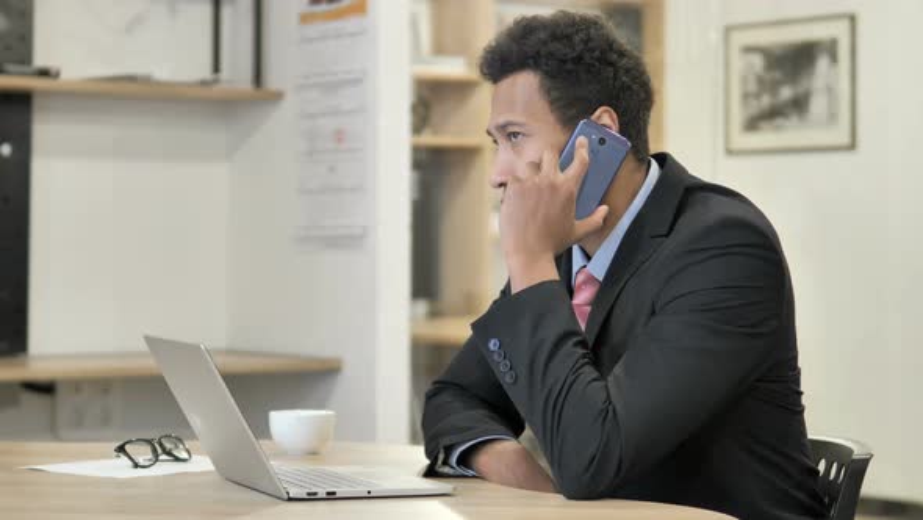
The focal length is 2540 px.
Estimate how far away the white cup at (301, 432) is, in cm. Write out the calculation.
Endpoints: (268, 425), (334, 425)
Real size ≈ 9.6 cm
Size in the image = 334 - 268 = 66 px
Distance from the camera = focal length · real size / size in the image = 2540 · 9.6 / 66 = 369.5 cm
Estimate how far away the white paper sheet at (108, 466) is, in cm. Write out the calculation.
Endpoints: (28, 469), (212, 464)
Real size ≈ 24.6 cm
Size in the image = √((212 - 28)² + (469 - 464)²) = 184 px
Distance from the camera = focal length · real size / size in the image = 2540 · 24.6 / 184 = 339.6 cm
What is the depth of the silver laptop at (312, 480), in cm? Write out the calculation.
Endpoints: (147, 335), (434, 496)
Real size ≈ 38.9 cm
Size in the image = √((434 - 147)² + (496 - 335)²) = 329 px
Distance from the camera = focal length · real size / size in the image = 2540 · 38.9 / 329 = 300.3 cm
